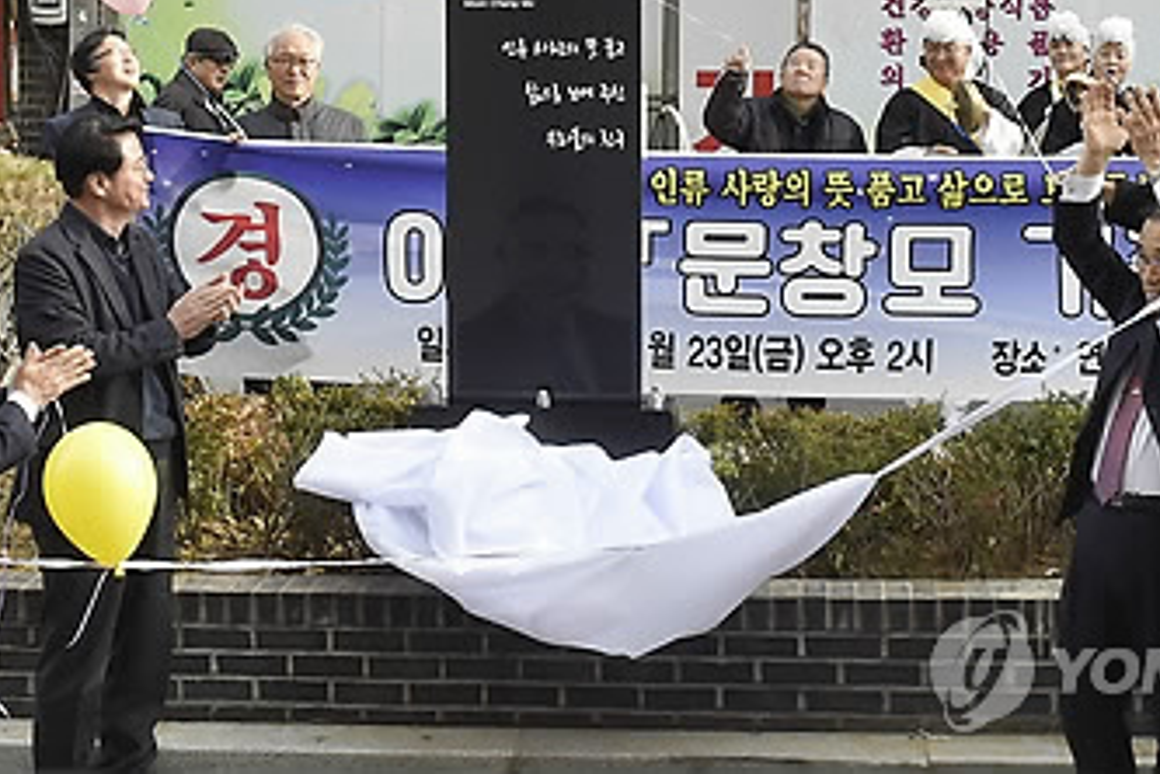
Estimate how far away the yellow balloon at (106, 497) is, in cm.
540.2
